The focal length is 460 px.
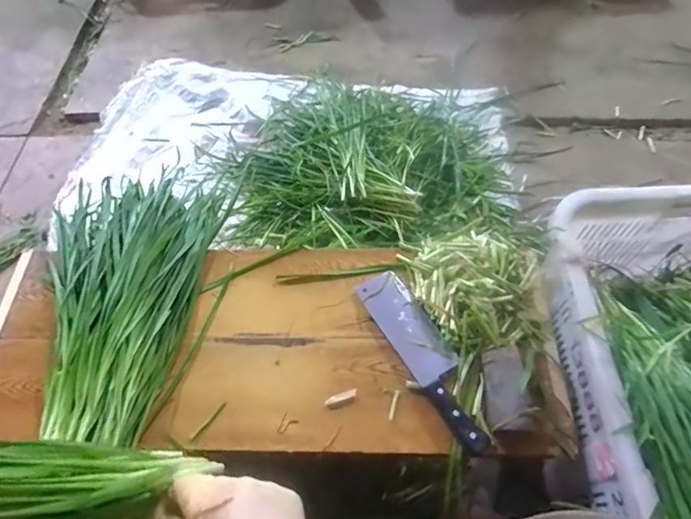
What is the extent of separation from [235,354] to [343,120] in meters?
0.71

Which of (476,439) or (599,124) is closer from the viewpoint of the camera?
(476,439)

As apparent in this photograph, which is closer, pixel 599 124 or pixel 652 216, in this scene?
pixel 652 216

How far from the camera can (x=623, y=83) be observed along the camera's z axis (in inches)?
55.69

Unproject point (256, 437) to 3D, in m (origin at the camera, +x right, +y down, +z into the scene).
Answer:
(-0.118, 0.234, 0.602)

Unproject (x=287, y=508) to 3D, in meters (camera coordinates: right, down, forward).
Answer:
(-0.041, 0.174, 0.321)

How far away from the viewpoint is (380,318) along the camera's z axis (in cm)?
67.5

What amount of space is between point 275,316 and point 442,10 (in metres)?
1.49

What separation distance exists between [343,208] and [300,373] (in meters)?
0.48

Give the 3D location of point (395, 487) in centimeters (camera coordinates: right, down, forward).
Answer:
(8.1, 37.0, 74.7)

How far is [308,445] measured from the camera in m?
0.60

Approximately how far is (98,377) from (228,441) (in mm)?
185

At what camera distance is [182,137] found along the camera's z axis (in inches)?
49.04

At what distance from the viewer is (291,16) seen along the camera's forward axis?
1604mm

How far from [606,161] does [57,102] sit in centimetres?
159.8

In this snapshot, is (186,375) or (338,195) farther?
(338,195)

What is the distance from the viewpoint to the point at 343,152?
108.2 cm

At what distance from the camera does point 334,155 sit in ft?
3.56

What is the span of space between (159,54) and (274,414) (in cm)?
135.0

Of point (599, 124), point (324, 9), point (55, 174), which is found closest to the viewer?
point (55, 174)

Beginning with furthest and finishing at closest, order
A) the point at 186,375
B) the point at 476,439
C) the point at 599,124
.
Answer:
the point at 599,124 → the point at 186,375 → the point at 476,439

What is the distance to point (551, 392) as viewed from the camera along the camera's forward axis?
632 mm

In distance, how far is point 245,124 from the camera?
1257mm
